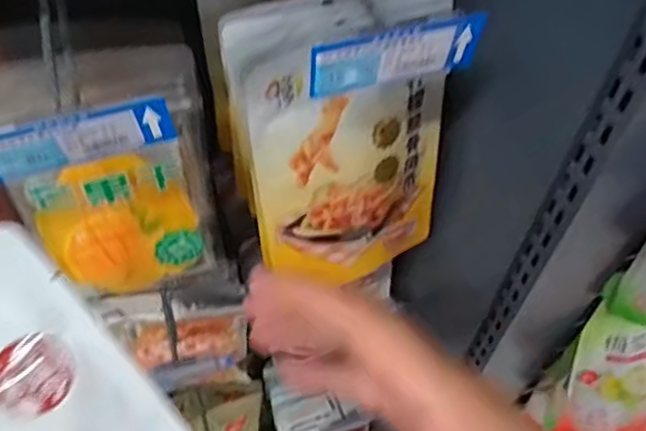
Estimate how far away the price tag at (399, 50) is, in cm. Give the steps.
Endpoints: (309, 71), (481, 35)
Physical span ≈ 9.9 cm
Apparent span = √((481 − 309)² + (71 − 35)²) = 176 px
Focal length ≈ 620 px
Distance = focal length × physical span / apparent span = 620 × 9.9 / 176 = 34.9 cm
